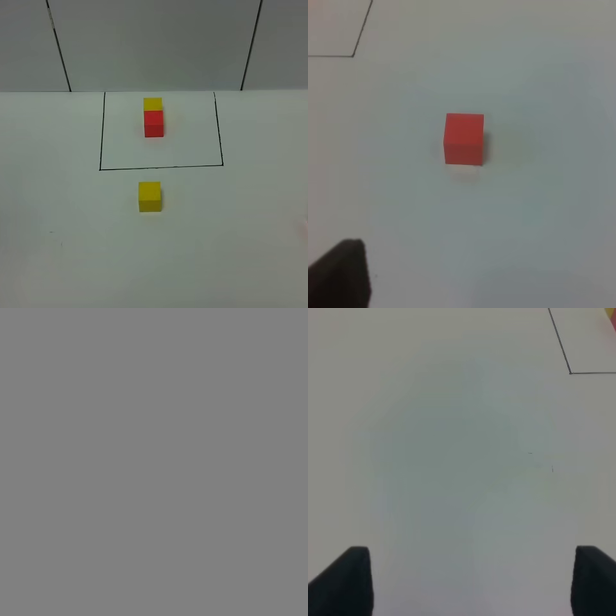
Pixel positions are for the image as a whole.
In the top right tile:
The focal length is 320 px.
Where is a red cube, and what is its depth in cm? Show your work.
Position in the image: (463, 137)
Edge pixels: (464, 113), (464, 167)
Size in the image = 167 − 113 = 54 px
Physical size ≈ 5.4 cm
Depth = focal length × physical size ÷ size in the image = 320 × 5.4 ÷ 54 = 32.0 cm
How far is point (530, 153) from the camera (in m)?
0.328
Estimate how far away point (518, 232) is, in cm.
28.0
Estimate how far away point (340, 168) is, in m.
0.317
